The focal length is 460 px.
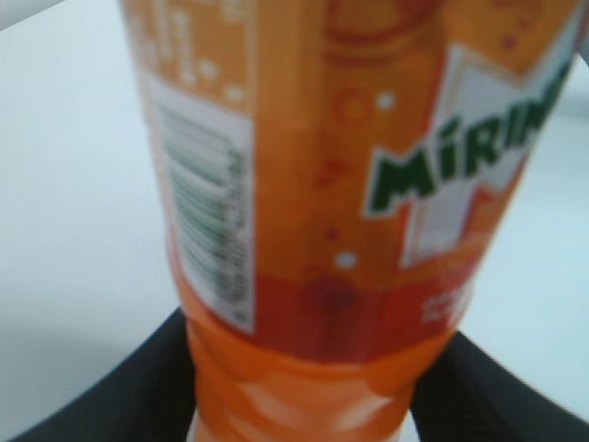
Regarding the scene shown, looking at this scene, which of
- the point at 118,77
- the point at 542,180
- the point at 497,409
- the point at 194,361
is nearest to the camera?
the point at 497,409

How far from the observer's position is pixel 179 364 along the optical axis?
3.90 inches

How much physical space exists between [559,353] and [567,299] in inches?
1.01

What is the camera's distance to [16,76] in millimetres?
293

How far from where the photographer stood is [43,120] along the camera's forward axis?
258mm

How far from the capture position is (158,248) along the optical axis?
0.632 feet

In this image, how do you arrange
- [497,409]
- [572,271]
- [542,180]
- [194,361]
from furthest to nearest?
1. [542,180]
2. [572,271]
3. [194,361]
4. [497,409]

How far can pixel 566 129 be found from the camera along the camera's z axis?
0.262 m

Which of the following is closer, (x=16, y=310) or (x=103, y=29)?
(x=16, y=310)

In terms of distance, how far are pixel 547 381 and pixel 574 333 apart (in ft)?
0.082

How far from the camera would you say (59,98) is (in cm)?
27.5

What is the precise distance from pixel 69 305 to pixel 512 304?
0.539 feet

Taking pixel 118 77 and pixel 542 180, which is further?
pixel 118 77

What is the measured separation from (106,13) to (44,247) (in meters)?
0.253

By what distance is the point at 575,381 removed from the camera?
15.4 cm

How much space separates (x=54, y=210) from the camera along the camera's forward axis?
20.7 cm

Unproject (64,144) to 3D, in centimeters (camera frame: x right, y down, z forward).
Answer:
(-12.1, -4.0, 24.3)

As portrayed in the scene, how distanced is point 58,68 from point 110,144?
3.95 inches

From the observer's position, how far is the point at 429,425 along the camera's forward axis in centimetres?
10.3

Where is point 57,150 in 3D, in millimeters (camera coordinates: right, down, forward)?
(-122, -36, 239)

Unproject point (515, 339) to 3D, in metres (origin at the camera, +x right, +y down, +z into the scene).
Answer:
(0.078, 0.041, 0.165)

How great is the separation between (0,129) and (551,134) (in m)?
0.302
